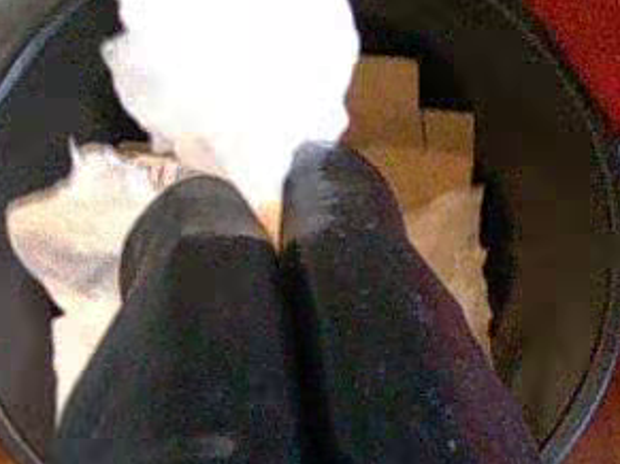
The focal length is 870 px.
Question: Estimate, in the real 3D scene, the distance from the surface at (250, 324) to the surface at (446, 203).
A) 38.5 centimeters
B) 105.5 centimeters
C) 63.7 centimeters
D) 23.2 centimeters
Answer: A)

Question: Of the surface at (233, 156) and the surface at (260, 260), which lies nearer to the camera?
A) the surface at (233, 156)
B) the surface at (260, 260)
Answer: B)

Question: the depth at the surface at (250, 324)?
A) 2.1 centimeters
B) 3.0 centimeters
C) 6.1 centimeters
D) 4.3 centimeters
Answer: C)

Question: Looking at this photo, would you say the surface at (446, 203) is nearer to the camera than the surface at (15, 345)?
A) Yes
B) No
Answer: B)

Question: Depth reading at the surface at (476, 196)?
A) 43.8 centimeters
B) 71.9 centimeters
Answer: A)

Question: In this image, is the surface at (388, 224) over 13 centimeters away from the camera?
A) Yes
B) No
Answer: B)

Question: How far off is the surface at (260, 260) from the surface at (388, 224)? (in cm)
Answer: 1.8 centimeters.

